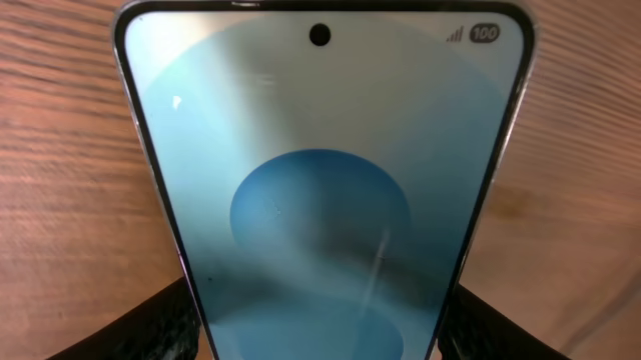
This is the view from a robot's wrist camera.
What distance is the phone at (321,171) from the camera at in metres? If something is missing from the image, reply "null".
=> From the viewpoint of this photo, the phone at (321,171) is 0.065 meters away.
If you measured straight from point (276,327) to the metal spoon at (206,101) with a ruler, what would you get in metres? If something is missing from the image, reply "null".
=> null
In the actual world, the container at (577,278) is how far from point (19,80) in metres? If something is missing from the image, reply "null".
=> null
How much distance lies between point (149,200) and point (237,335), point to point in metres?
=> The segment joining point (149,200) and point (237,335) has a length of 0.046 meters.
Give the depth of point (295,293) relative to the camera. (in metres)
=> Measured from the camera, point (295,293) is 0.082 meters away.
